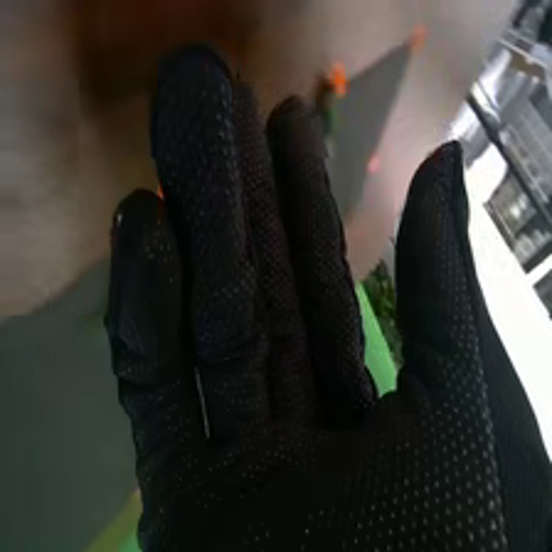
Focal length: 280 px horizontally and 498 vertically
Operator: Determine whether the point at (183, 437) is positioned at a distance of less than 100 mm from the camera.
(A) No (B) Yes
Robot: B
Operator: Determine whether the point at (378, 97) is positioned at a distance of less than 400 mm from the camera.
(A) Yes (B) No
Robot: A
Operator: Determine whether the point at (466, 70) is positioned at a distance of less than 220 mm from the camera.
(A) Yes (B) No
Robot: B
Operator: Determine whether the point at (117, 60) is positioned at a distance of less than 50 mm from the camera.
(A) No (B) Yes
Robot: A
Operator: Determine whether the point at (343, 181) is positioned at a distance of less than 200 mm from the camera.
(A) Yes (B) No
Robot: B
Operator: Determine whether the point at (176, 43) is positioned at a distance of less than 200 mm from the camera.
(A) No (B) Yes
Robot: B
